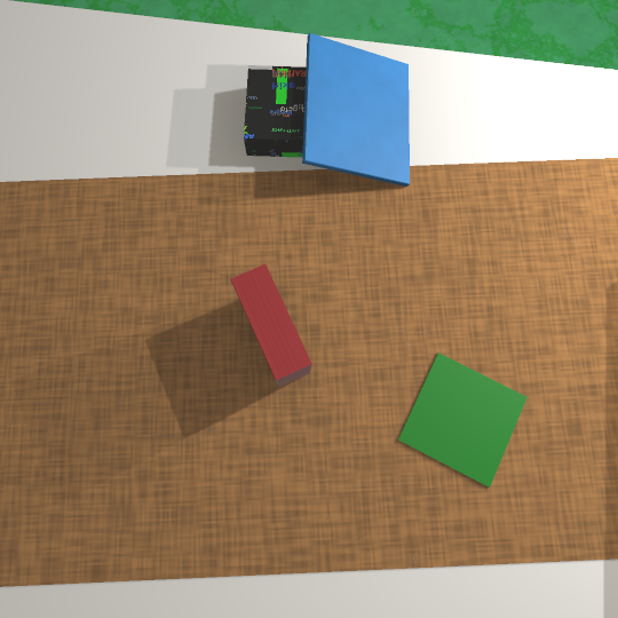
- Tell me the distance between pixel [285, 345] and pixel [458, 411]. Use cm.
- 14.9 cm
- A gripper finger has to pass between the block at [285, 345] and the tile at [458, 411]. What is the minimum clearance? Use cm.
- 8.2 cm
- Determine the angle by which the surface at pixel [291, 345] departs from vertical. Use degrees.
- 90 deg
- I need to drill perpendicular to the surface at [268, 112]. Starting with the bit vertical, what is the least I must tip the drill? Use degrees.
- 0 deg
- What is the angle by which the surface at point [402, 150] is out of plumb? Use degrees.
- 69 deg
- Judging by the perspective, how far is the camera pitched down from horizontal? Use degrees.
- 77 deg
